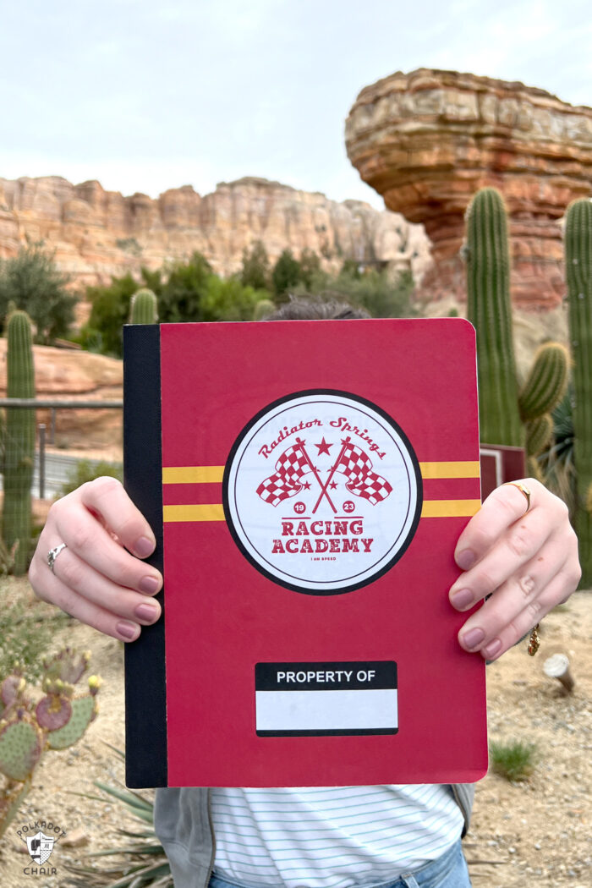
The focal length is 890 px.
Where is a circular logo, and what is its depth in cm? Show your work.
Location: (322, 491)
Endpoints: (313, 391), (331, 594)
Span in pixels = sqrt((331 - 313)**2 + (594 - 391)**2) = 204 px
True span ~ 10.9 cm
Depth = focal length * true span / span in pixels = 890 * 10.9 / 204 = 47.6 cm
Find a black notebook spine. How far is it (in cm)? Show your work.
Location: (151, 509)
Endpoints: (141, 324), (148, 786)
Span in pixels = sqrt((148 - 141)**2 + (786 - 324)**2) = 462 px
True span ~ 24.7 cm
Depth = focal length * true span / span in pixels = 890 * 24.7 / 462 = 47.6 cm
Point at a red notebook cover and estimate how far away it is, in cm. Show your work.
Location: (306, 553)
Endpoints: (303, 784), (306, 322)
Span in pixels = sqrt((306 - 303)**2 + (784 - 322)**2) = 462 px
True span ~ 24.6 cm
Depth = focal length * true span / span in pixels = 890 * 24.6 / 462 = 47.4 cm
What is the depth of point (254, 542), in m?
0.473
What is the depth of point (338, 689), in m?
0.472
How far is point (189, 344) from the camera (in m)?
0.480
